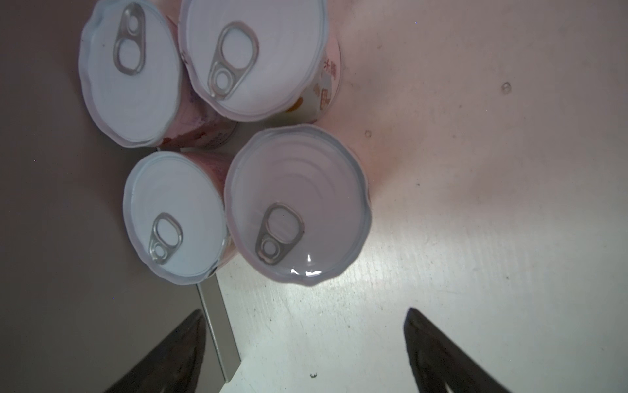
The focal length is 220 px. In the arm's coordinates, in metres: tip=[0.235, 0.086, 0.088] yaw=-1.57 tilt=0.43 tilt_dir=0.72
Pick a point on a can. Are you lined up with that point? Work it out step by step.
Can: pixel (297, 203)
Going straight down, the gripper lands at: (329, 250)
Gap right in the image ≈ -0.006 m
Gap up in the image ≈ 0.044 m
Image right, in the arm's axes = (cos(yaw), sin(yaw)) = (cos(-1.57), sin(-1.57)) = (0.001, -1.000)
Image up, in the arm's axes = (-sin(yaw), cos(yaw)) = (1.000, 0.001)
Move = gap right × image right + gap up × image up = -0.006 × (0.001, -1.000) + 0.044 × (1.000, 0.001) = (0.044, 0.006) m
Goal = tip + move = (0.235, 0.086) + (0.044, 0.006) = (0.279, 0.092) m
Length of the move = √(0.044² + 0.006²) = 0.044 m
Lined up (within 0.02 m)? 0.044 ≥ 0.02, so no
